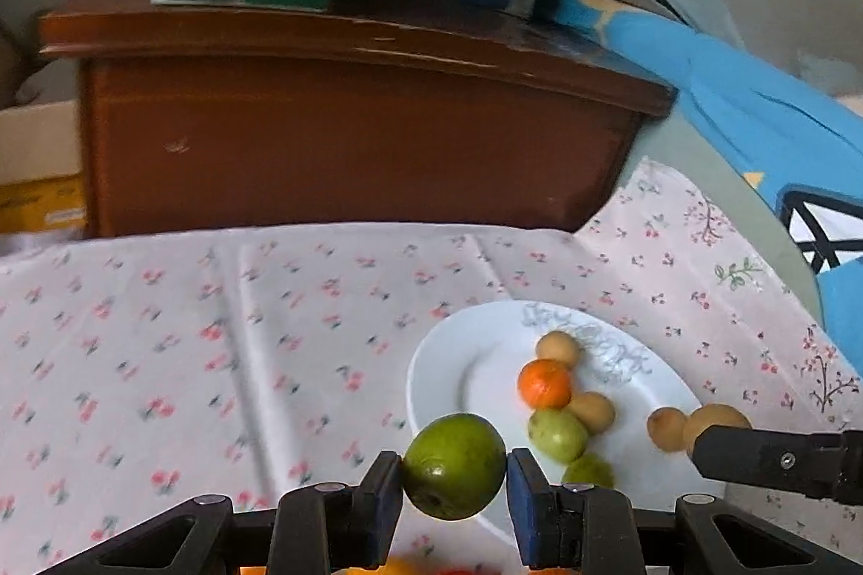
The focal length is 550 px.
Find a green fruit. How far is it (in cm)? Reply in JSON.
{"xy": [456, 465], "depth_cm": 14.0}
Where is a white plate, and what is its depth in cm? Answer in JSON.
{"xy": [464, 368], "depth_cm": 32.7}
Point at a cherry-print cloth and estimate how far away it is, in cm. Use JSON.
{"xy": [61, 394], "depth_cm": 23.7}
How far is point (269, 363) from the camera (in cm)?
29.7
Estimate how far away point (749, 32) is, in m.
0.83
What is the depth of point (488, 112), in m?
0.39
